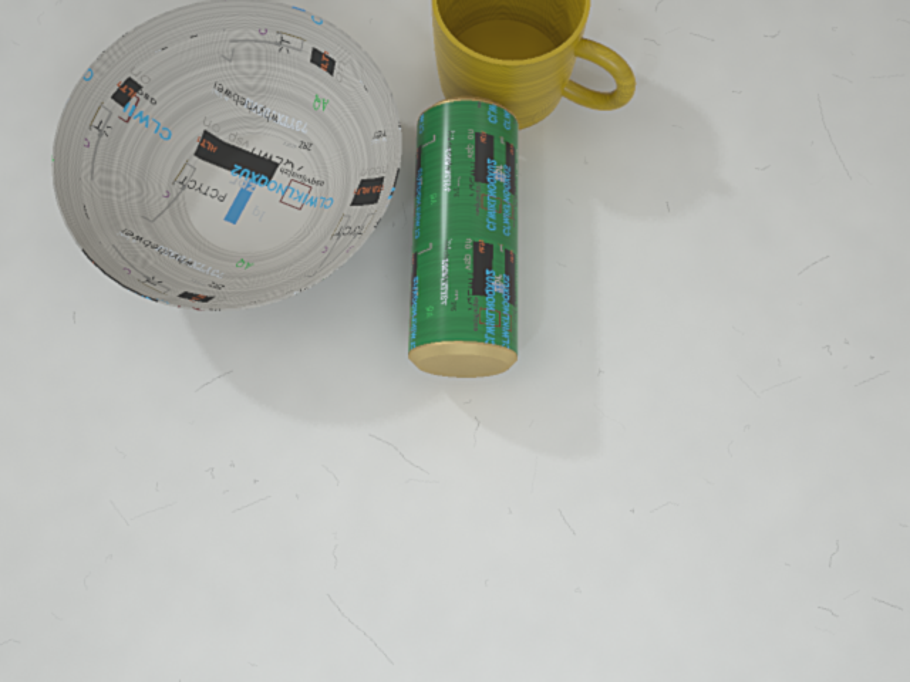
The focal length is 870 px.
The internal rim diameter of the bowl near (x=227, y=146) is 167 millimetres.
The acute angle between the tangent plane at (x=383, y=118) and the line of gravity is 34°.
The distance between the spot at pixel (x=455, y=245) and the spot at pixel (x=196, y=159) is 165 millimetres.
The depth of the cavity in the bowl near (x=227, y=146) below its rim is 51 millimetres.
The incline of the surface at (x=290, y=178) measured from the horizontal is 0°.
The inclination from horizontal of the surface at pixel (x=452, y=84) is 86°.
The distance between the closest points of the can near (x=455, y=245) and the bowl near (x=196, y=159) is 13 millimetres.
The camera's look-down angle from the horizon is 74°.
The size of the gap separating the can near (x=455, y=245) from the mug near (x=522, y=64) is 6 millimetres.
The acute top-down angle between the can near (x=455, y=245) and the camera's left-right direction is 89°.
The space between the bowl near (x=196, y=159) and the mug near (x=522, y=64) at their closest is 33 millimetres.
